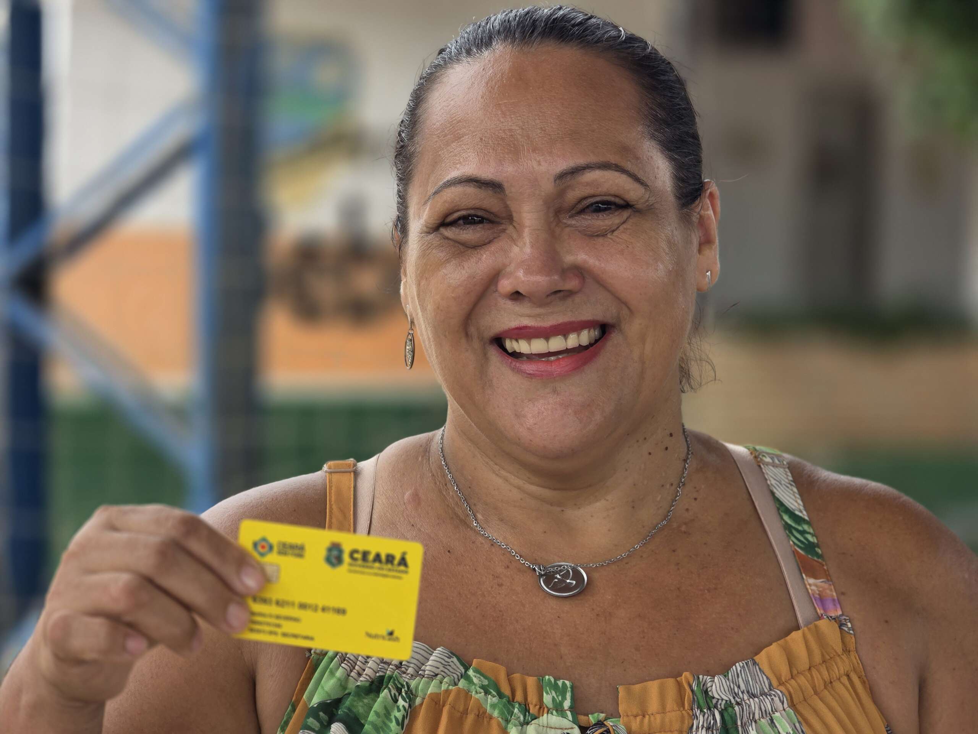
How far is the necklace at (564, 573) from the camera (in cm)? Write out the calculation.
Edges: (437, 451), (692, 451)
Actual size ≈ 12.9 cm
Size in the image = 692 − 437 = 255 px
Focal length ≈ 3250 px
Distance from the camera = focal length × actual size / size in the image = 3250 × 12.9 / 255 = 164.4 cm
